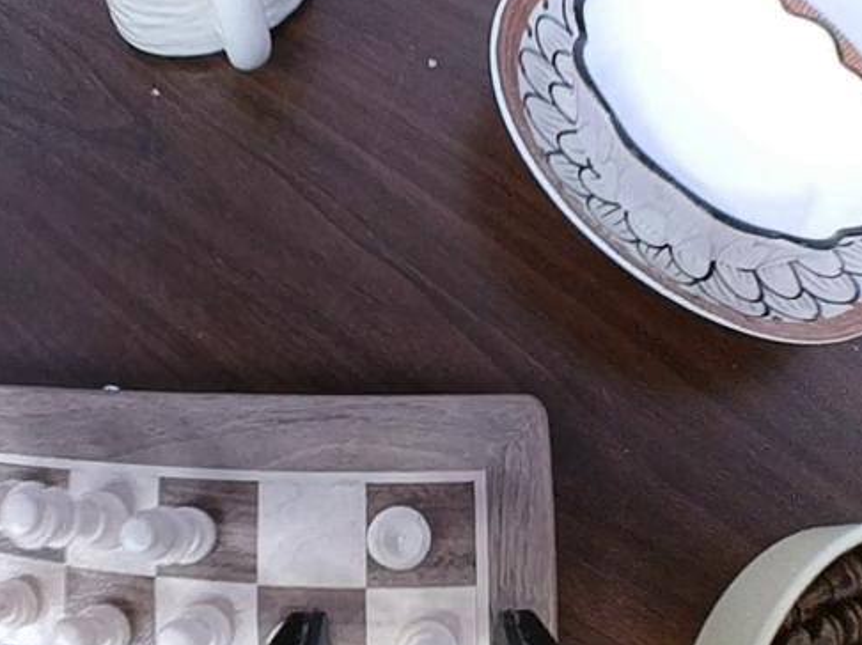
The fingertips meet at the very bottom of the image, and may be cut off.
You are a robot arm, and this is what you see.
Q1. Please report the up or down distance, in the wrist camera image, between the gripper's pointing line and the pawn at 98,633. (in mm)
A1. down: 44

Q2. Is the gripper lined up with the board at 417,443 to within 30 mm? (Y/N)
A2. Y

